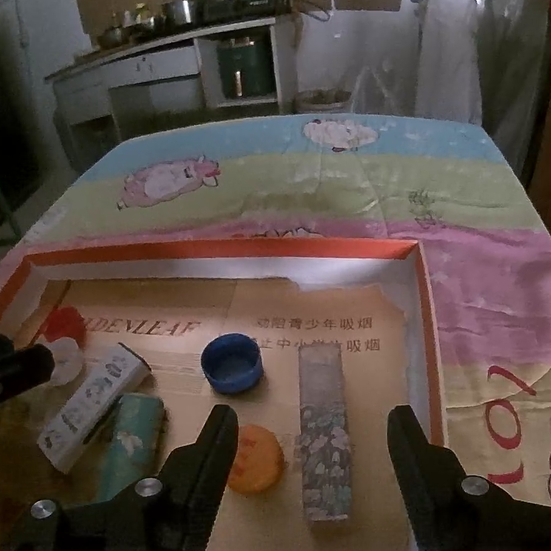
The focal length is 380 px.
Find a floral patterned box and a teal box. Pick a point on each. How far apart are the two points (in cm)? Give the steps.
Floral patterned box: at (323, 436), depth ≈ 14.4 cm
Teal box: at (135, 436), depth ≈ 15.3 cm
Gap in the image plane ≈ 8.7 cm
Depth gap = 15.3 - 14.4 = 0.9 cm
Distance = √(gap in the image plane² + depth gap²) = √(8.7² + 0.9²) = 8.7 cm
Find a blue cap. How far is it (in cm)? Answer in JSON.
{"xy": [232, 363], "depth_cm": 18.5}
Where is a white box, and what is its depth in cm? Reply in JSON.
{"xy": [95, 408], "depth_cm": 16.3}
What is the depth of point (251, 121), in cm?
45.0
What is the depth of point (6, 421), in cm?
16.9
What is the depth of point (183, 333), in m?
0.209
